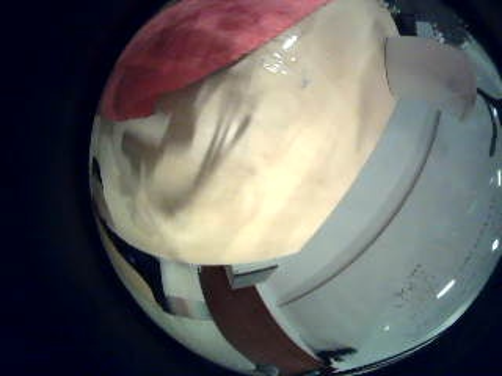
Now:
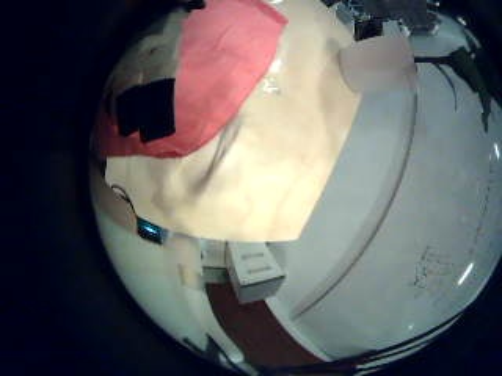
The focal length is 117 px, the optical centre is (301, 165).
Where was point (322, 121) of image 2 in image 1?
[354, 129]
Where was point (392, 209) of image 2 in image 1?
[396, 219]
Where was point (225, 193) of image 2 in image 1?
[218, 230]
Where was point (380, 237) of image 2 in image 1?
[378, 244]
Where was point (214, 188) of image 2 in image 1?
[203, 226]
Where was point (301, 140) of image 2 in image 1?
[325, 156]
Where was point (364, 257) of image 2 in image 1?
[359, 261]
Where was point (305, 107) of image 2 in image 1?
[338, 109]
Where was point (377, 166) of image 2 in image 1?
[388, 172]
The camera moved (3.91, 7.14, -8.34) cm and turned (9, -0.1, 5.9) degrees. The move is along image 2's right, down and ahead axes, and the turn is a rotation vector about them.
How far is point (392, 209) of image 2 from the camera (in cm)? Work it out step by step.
Match in image 1: (396, 219)
Lens distortion: too large to triangulate
Depth by eye ≈ 52.7 cm
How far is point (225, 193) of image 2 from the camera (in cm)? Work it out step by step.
Match in image 1: (218, 230)
Lens distortion: too large to triangulate
Depth by eye ≈ 20.2 cm
